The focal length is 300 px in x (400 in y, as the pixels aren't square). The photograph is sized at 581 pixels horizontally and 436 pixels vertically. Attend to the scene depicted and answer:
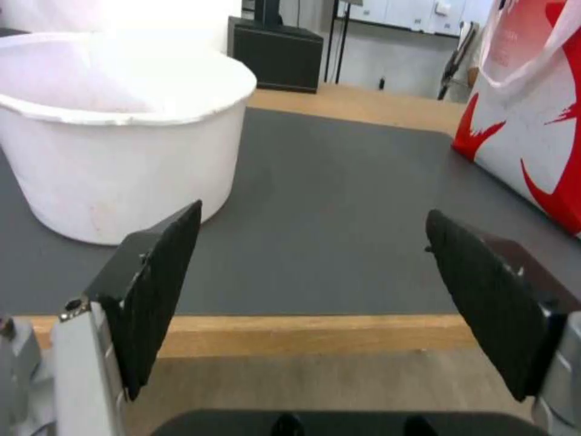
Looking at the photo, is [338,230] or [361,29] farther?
[361,29]

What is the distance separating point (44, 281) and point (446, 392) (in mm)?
1247

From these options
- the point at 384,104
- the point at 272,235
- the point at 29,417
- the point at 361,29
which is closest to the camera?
the point at 29,417

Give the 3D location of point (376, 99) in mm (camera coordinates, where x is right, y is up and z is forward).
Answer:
(226, 234, 762)

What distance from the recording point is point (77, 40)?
320 mm

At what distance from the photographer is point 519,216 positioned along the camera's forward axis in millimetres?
394

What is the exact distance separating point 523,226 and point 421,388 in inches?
34.08

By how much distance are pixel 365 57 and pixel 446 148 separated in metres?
2.792

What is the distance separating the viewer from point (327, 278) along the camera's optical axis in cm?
26.0

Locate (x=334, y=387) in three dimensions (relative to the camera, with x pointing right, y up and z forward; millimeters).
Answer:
(160, -452, 1039)

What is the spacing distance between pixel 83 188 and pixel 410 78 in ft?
11.585

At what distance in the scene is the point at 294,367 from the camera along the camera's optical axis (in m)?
1.076

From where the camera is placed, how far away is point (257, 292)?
9.34 inches

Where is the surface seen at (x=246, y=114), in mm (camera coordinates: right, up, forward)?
(-76, 139, 516)

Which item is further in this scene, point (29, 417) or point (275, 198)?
point (275, 198)

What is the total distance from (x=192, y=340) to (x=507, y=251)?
0.199m

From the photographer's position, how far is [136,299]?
0.081m

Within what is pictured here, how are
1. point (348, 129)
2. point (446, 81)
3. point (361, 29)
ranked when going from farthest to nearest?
point (361, 29) → point (446, 81) → point (348, 129)

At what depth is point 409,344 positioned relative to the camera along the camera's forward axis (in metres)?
0.253

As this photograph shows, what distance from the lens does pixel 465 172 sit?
1.570 feet

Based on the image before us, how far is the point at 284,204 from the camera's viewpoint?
331 millimetres

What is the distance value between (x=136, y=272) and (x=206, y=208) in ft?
0.646

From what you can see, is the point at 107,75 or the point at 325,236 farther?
the point at 107,75
